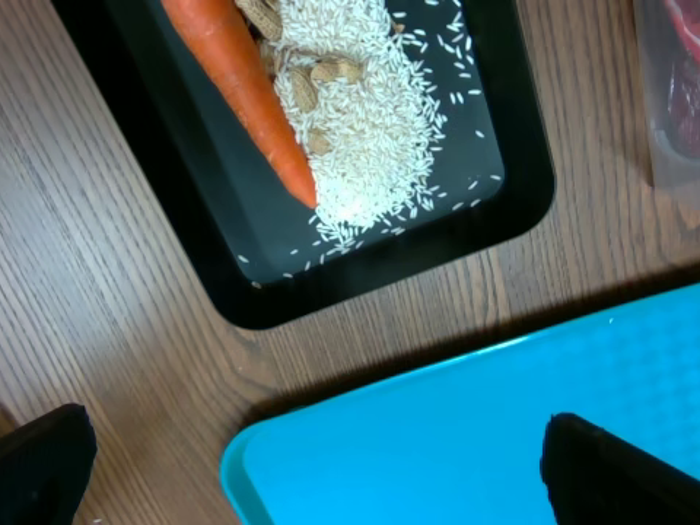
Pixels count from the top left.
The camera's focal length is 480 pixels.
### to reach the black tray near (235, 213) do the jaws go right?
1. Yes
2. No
2

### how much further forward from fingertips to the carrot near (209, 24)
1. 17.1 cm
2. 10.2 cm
1

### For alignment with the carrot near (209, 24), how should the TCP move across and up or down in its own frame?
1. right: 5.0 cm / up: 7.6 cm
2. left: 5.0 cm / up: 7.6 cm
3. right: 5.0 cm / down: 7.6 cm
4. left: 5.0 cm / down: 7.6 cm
2

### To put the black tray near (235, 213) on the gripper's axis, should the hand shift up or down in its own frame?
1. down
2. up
1

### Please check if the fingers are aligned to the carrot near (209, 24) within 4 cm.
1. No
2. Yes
1

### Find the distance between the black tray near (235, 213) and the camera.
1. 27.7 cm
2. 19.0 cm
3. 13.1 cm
1

